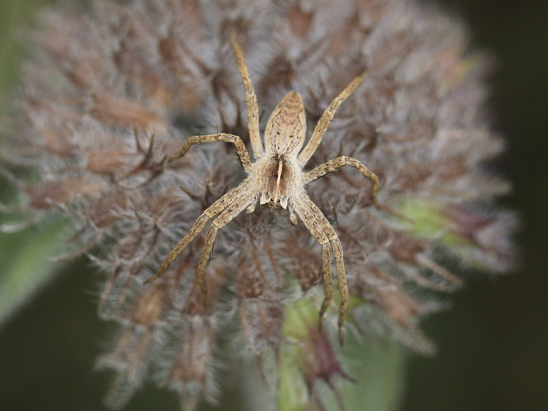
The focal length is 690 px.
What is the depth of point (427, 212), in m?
0.050
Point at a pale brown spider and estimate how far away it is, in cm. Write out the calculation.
Position in the image: (280, 181)
Endpoints: (234, 35), (319, 326)
Apparent span = √((319 - 234)² + (326 - 35)²) = 303 px
Real span ≈ 1.9 cm
Distance = focal length × real span / apparent span = 690 × 1.9 / 303 = 4.3 cm
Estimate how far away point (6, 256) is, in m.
0.048
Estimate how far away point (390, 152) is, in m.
0.047
